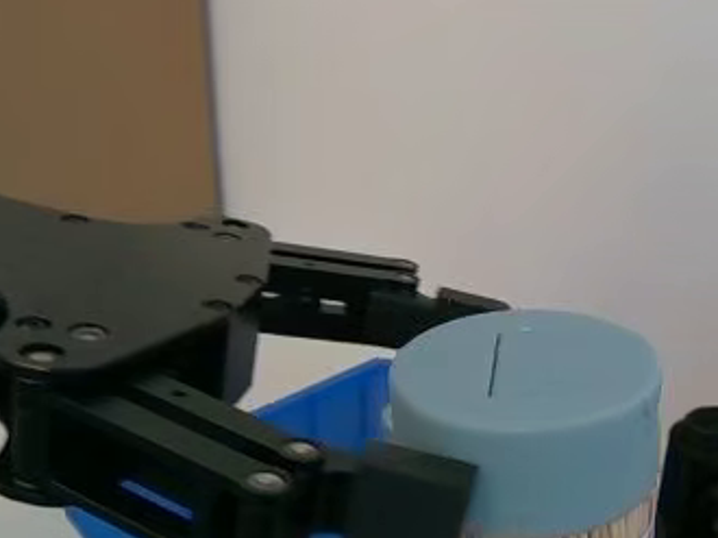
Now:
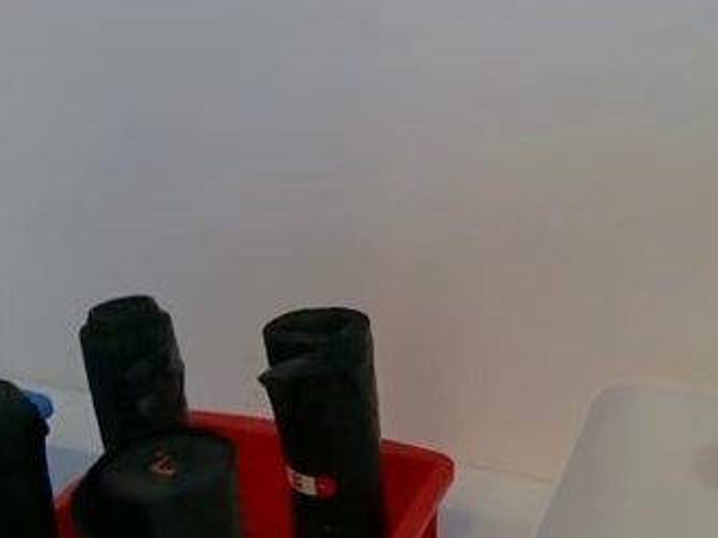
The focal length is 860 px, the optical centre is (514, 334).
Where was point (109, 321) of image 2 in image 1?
[703, 433]
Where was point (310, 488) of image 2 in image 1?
out of view
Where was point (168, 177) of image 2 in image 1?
[716, 258]
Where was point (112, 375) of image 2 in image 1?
[692, 485]
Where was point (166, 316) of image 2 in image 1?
out of view
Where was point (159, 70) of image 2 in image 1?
out of view
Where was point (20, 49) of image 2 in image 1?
[606, 112]
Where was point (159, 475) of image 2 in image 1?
out of view
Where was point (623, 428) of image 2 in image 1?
out of view
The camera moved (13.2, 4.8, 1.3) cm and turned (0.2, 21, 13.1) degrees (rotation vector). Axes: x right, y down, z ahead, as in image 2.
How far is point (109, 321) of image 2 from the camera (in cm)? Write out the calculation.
Same point in image 1: (703, 433)
Lens distortion: small
Without the rotation = (703, 433) rotated by (-0.2, -21, -13.1) degrees = (404, 426)
Shift in x = 404 − 109 = 295 px
Pixels from centre = 404 − 514 = -110 px
Depth = (focal length × move right − pixels from centre × move ahead) / shift = (860 × 13.2 − (-110) × 1.3) / 295 = (11352 − (-143)) / 295 = 11495 / 295 = 39.0 cm
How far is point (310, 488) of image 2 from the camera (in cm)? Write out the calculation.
Same point in image 1: out of view, so can't triangulate
Depth ≈ 39.6 cm
